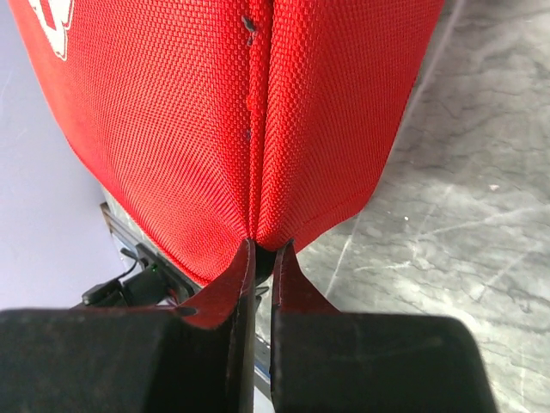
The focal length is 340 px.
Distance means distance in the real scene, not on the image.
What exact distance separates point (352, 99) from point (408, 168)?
0.245 feet

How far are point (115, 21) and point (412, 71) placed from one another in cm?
11.1

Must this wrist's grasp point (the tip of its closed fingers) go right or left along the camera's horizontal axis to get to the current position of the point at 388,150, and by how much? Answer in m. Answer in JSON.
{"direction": "right", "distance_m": 0.056}

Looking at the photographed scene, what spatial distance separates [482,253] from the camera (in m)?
0.159

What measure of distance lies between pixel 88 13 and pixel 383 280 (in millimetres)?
203

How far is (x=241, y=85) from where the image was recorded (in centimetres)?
9.8

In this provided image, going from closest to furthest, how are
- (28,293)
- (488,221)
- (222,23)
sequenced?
1. (222,23)
2. (488,221)
3. (28,293)

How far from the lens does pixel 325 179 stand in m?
0.126

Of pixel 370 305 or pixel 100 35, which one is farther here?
pixel 370 305

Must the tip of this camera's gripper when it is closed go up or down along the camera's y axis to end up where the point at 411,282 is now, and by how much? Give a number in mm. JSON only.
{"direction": "down", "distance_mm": 27}

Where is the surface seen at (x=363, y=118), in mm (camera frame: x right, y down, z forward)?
(29, -31, 120)

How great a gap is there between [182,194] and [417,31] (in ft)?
0.360

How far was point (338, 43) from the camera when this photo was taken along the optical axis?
9.1 cm

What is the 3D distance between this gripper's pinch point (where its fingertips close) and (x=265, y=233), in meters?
0.024

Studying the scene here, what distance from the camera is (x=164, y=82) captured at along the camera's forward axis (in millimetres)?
116

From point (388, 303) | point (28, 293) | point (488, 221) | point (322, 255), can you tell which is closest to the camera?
point (488, 221)

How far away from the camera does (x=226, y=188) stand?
0.125 m

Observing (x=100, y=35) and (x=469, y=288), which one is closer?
(x=100, y=35)

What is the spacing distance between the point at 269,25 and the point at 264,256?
73mm

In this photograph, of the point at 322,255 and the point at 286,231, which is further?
the point at 322,255

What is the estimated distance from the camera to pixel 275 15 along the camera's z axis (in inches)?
3.36

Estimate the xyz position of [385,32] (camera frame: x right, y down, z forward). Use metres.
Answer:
(0.031, -0.052, 0.102)

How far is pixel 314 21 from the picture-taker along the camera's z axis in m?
0.085

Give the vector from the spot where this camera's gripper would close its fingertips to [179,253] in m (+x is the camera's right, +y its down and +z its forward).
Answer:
(-0.048, 0.007, 0.027)

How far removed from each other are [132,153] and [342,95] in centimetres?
10.1

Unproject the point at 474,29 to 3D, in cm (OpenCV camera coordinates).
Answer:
(7.2, -6.6, 12.6)

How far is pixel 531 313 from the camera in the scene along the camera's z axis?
0.153 metres
